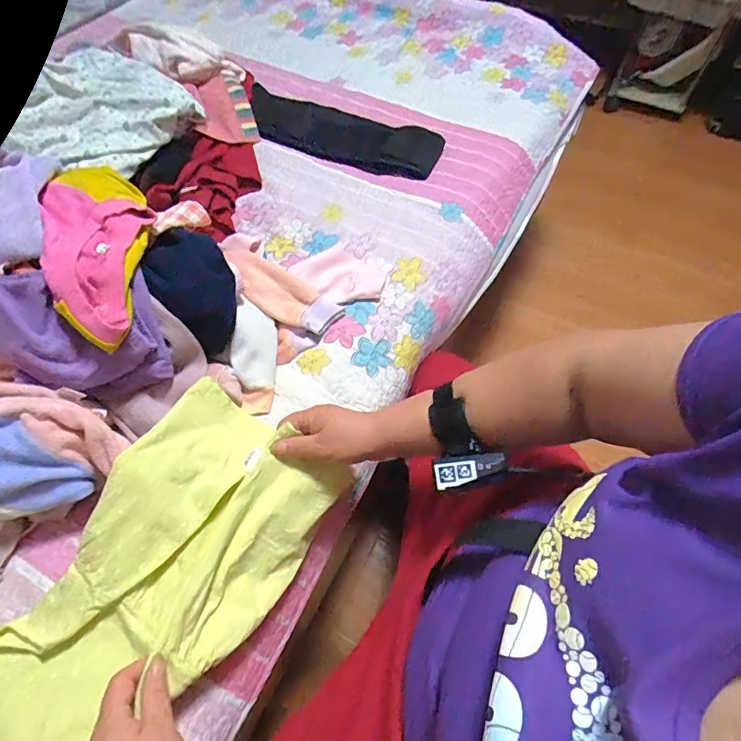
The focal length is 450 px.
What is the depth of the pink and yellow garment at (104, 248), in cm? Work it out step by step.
Opposite edges: (112, 168), (76, 330)
Real span ≈ 19.3 cm
Apparent span = √((112 − 76)² + (330 − 168)²) = 166 px
Depth = focal length × real span ÷ apparent span = 450 × 19.3 ÷ 166 = 52.3 cm
